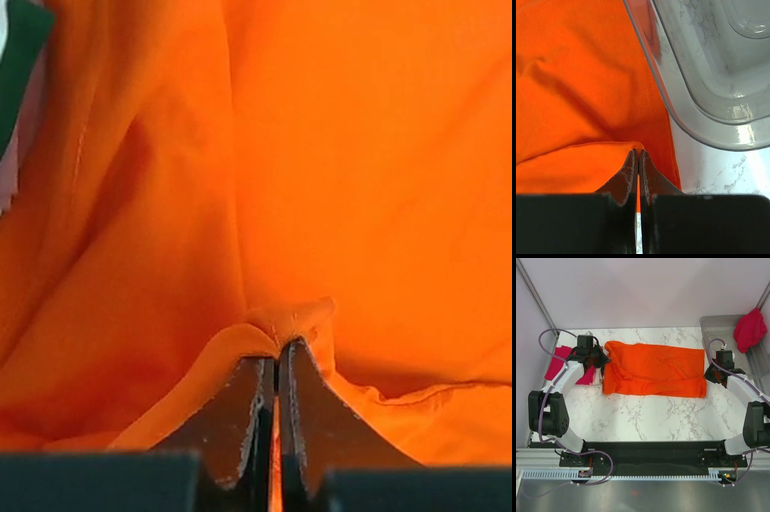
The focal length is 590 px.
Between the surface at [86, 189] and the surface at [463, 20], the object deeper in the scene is the surface at [463, 20].
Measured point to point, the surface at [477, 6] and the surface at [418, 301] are 18 cm apart.
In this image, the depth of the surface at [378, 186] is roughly 33 cm.
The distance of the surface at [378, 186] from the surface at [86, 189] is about 16 cm.
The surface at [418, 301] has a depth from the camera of 36 cm.
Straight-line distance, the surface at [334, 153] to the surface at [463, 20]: 12 cm.
